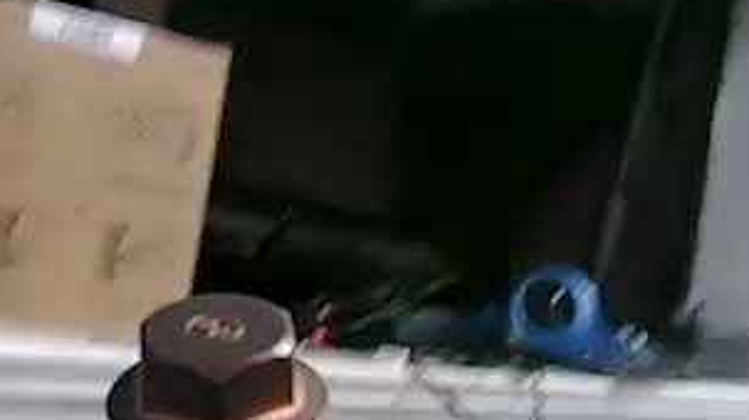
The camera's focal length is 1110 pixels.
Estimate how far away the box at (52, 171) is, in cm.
61.6
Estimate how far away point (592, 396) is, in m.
1.015
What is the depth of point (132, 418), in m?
0.116
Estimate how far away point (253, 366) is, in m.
0.111
